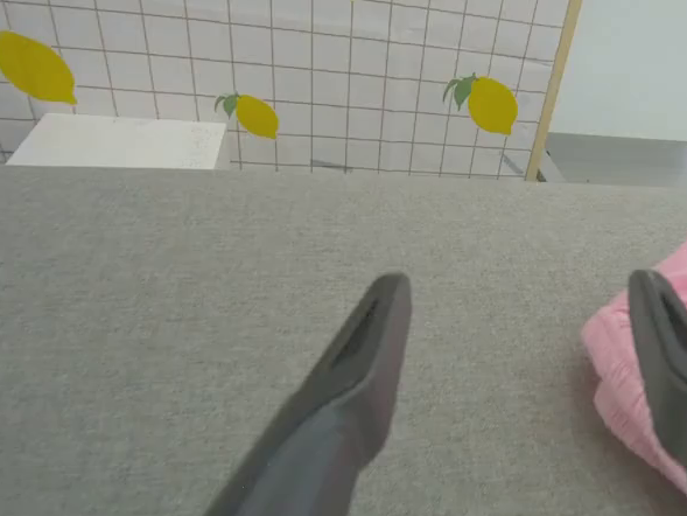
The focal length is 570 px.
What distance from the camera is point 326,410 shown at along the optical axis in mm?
84

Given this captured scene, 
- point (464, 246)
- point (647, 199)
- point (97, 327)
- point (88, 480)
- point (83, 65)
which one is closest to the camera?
point (88, 480)

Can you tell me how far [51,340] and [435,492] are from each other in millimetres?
154

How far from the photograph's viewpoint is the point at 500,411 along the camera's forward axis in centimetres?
21.5

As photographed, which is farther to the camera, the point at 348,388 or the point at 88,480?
the point at 88,480

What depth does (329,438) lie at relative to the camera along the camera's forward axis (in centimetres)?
8.0

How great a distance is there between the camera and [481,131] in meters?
0.862

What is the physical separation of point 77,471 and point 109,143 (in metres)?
0.671

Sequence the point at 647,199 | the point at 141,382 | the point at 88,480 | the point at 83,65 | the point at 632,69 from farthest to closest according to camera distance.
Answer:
1. the point at 632,69
2. the point at 83,65
3. the point at 647,199
4. the point at 141,382
5. the point at 88,480

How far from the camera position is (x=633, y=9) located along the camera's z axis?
0.902 metres

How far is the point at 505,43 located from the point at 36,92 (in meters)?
0.612

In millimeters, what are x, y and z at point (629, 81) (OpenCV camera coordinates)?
(531, -340, 987)

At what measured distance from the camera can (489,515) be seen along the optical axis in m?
0.183

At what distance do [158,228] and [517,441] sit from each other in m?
0.201

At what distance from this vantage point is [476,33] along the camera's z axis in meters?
0.767

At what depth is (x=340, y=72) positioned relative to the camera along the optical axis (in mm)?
809

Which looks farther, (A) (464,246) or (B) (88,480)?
(A) (464,246)

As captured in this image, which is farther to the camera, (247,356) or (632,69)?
(632,69)

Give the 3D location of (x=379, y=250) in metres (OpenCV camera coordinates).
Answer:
(0.018, -0.004, 0.297)

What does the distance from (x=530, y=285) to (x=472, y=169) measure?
65.4cm

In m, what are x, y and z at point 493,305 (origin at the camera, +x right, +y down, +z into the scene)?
(0.070, 0.022, 0.264)

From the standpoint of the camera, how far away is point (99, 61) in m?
0.803

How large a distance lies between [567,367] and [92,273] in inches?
8.16
